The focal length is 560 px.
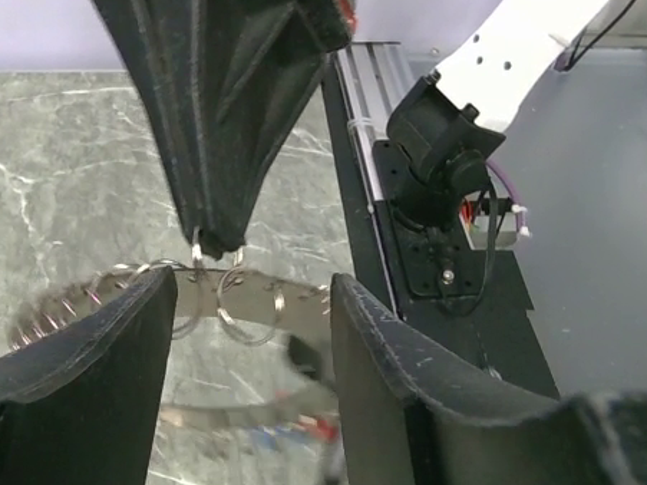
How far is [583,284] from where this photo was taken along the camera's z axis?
55.6 centimetres

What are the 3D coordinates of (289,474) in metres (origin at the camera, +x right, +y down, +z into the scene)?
(-0.026, 0.171, 0.421)

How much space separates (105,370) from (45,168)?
1.783 feet

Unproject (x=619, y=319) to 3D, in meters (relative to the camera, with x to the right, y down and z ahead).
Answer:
(0.268, 0.069, 0.538)

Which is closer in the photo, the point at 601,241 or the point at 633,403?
the point at 633,403

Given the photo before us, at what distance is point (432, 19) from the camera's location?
2.423ft

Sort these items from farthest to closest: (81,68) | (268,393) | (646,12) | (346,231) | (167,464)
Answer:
1. (646,12)
2. (81,68)
3. (346,231)
4. (268,393)
5. (167,464)

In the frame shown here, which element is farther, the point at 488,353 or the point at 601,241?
the point at 601,241

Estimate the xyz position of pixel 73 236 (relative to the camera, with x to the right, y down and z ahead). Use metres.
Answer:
(-0.238, -0.006, 0.516)

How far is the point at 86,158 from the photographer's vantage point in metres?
0.576

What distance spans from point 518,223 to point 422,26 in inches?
12.45

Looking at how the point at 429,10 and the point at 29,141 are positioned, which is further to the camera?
the point at 429,10

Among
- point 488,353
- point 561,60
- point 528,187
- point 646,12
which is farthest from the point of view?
point 646,12

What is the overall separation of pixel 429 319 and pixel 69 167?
392 mm

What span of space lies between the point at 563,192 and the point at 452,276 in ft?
0.626

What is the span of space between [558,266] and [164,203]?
39.2 cm

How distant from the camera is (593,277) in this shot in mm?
562

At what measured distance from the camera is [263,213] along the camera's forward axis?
56.2cm

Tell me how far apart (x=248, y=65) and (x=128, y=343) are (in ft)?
0.303

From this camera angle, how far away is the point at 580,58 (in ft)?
2.426

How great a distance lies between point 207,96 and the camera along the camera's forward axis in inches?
5.66

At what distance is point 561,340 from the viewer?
0.516 meters

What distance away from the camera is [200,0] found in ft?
0.449
